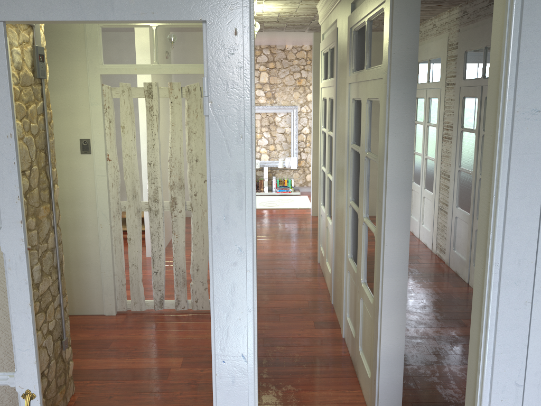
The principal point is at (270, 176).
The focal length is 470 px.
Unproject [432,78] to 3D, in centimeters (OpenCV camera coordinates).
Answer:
(210, -127, 604)

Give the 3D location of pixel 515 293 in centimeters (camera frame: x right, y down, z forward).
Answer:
(70, 33, 134)

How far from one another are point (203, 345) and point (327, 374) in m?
1.04

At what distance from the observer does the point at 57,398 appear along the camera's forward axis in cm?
293

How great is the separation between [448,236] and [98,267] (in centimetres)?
389

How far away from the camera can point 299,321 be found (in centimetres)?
420

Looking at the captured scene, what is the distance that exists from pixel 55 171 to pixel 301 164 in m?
7.17

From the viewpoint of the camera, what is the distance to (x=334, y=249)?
443 centimetres

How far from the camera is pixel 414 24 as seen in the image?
2.37 metres

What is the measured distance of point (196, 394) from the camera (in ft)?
10.4

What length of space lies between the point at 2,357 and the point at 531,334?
1.55 metres

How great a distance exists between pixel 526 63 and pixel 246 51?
2.41 feet

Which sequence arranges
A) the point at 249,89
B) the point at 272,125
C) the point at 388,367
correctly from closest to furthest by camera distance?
the point at 249,89, the point at 388,367, the point at 272,125

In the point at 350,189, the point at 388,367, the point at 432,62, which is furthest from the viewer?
the point at 432,62

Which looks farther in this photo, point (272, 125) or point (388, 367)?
point (272, 125)

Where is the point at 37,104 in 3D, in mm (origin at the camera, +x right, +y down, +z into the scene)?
(-1346, -418, 2699)

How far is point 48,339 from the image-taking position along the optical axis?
2.81m

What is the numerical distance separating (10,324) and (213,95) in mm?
890

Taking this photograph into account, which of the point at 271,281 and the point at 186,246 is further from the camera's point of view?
the point at 186,246

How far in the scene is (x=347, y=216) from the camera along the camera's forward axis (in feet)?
12.2

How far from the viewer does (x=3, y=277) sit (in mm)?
1334

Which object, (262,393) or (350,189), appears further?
(350,189)

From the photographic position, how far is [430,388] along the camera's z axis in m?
3.22
